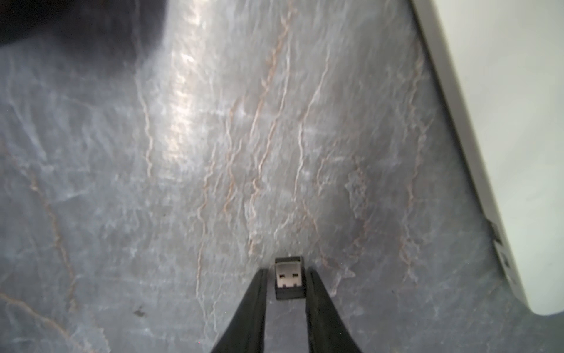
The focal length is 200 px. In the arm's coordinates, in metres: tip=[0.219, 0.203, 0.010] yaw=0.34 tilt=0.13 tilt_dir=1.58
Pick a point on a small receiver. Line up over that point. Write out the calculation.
Small receiver: at (289, 276)
Spot straight below the gripper: (284, 284)
Offset right in the picture ~ 0.001 m
Offset up in the picture ~ 0.007 m
Picture right, in the arm's axes = (cos(yaw), sin(yaw)) = (cos(0.34), sin(0.34)) = (0.943, 0.333)
Picture up, in the arm's axes = (-sin(yaw), cos(yaw)) = (-0.333, 0.943)
Move = offset right * picture right + offset up * picture up = 0.001 * (0.943, 0.333) + 0.007 * (-0.333, 0.943) = (-0.001, 0.007) m
Target = tip + move = (0.219, 0.203) + (-0.001, 0.007) = (0.218, 0.210) m
Length of the move = sqrt((-0.001)**2 + 0.007**2) = 0.007 m
Lined up already (within 0.02 m)? 0.007 < 0.02, so yes
